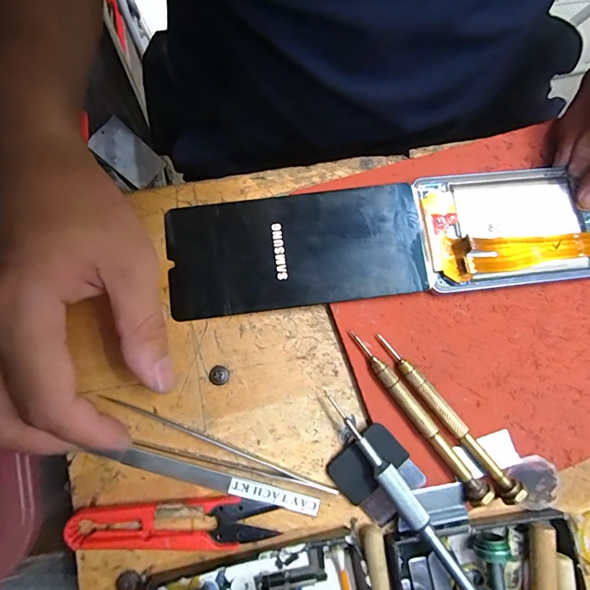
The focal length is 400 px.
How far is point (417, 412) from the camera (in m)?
0.22
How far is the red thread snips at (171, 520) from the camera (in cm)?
20.3
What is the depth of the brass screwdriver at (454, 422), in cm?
22.4
